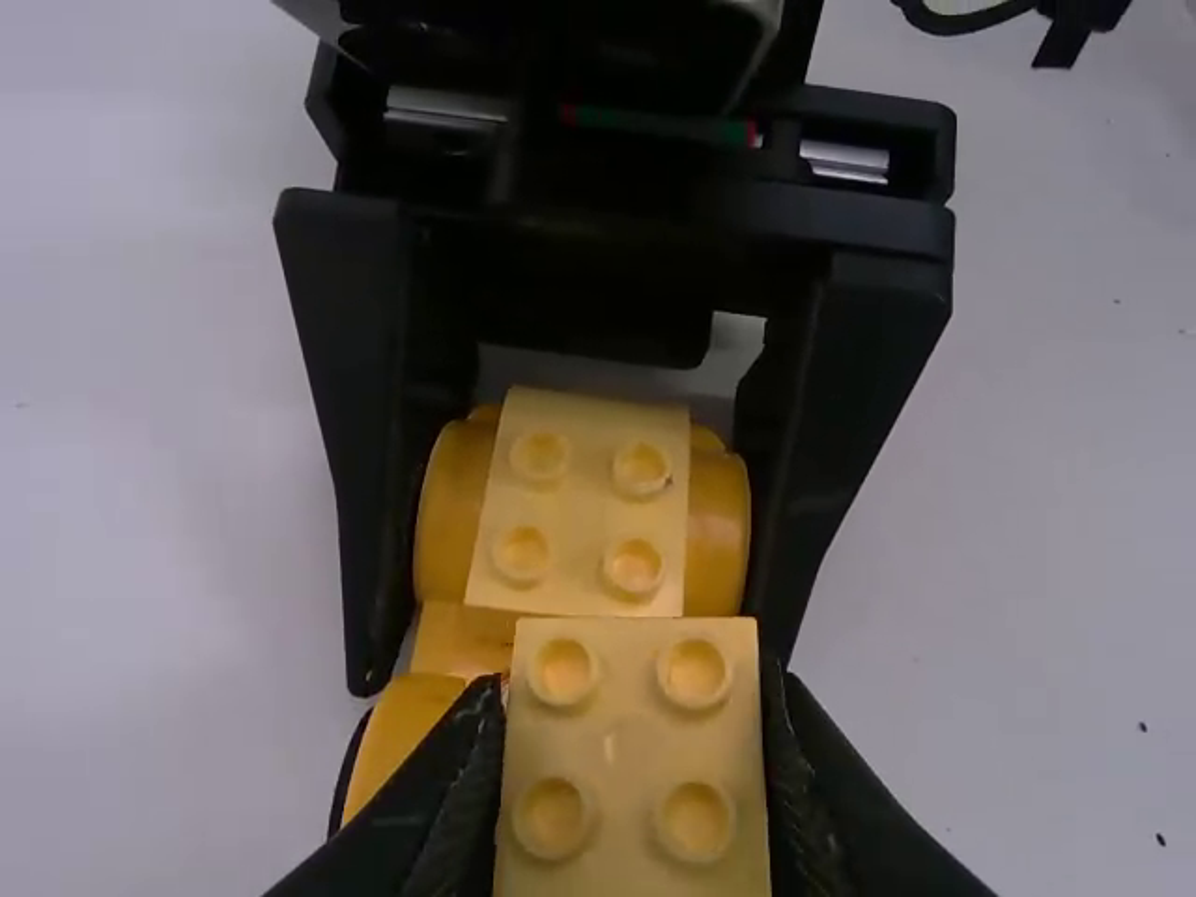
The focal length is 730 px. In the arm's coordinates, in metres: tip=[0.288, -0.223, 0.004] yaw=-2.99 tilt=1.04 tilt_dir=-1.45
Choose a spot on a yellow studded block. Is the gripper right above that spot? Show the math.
Yellow studded block: at (636, 757)
Where the gripper would land: (617, 720)
Error right in the image ≈ 0.001 m
Error up in the image ≈ -0.005 m
Image right, in the arm's axes = (cos(yaw), sin(yaw)) = (cos(-2.99), sin(-2.99)) = (-0.989, -0.151)
Image up, in the arm's axes = (-sin(yaw), cos(yaw)) = (0.151, -0.989)
Move = error right × image right + error up × image up = 0.001 × (-0.989, -0.151) + (-0.005) × (0.151, -0.989) = (-0.002, 0.005) m
Goal = tip + move = (0.288, -0.223) + (-0.002, 0.005) = (0.286, -0.218) m
Distance to move = √((-0.002)² + 0.005²) = 0.005 m
Lined up (within 0.02 m)? 0.005 < 0.02, so yes
